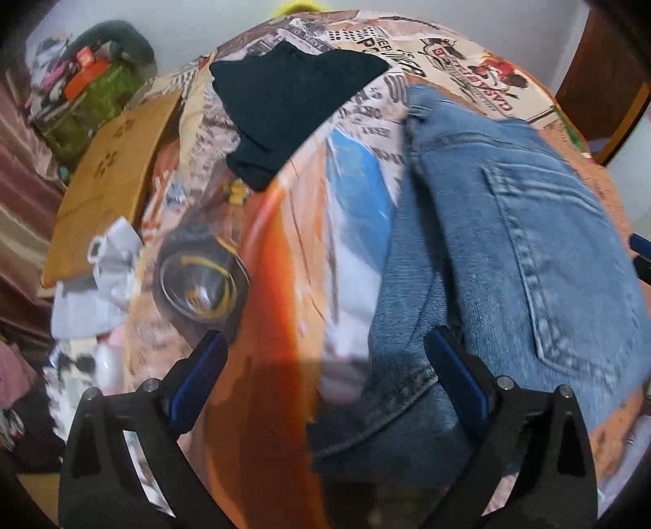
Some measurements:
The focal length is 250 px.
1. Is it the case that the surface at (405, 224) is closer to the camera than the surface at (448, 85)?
yes
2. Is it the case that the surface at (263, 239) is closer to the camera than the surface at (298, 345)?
no
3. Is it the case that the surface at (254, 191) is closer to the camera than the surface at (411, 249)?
no
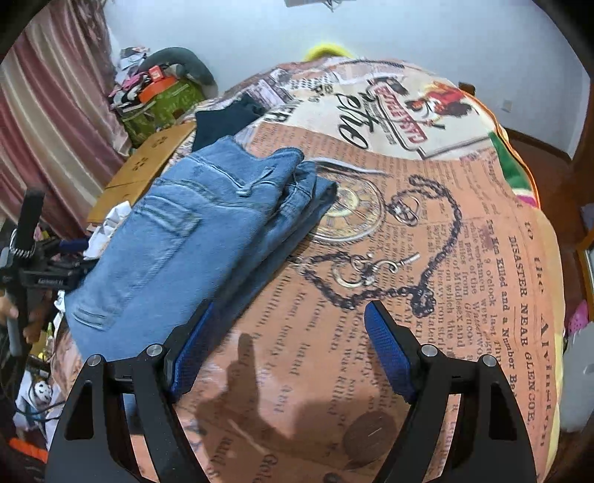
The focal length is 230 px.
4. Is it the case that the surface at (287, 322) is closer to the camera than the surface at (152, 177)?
yes
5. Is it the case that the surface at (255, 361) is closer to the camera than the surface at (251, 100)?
yes
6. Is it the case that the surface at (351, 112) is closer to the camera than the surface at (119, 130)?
yes
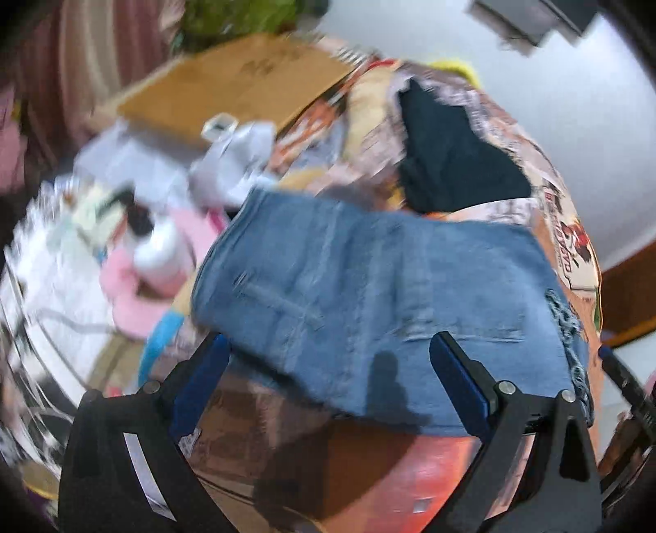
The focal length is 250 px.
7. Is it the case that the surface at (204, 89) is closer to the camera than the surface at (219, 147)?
no
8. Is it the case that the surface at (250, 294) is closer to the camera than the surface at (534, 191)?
yes
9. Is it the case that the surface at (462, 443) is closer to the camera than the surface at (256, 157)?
yes
